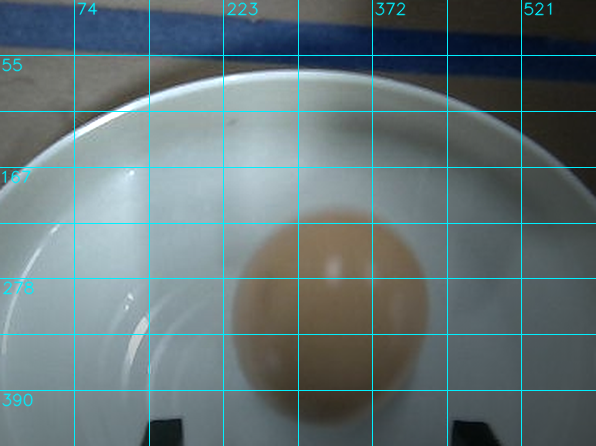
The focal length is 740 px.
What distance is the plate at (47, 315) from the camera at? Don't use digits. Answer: Nineteen centimetres.
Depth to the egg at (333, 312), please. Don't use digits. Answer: Eighteen centimetres.
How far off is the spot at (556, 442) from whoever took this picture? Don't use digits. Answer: Twenty-one centimetres.
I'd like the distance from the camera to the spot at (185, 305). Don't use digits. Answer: Nineteen centimetres.
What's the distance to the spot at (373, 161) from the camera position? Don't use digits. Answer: Eighteen centimetres.
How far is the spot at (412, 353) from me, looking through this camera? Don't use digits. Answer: Twenty centimetres.
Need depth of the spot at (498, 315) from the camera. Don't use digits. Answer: Twenty centimetres.
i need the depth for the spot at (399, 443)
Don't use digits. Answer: Twenty-one centimetres.
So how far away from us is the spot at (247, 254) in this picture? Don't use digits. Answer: Nineteen centimetres.
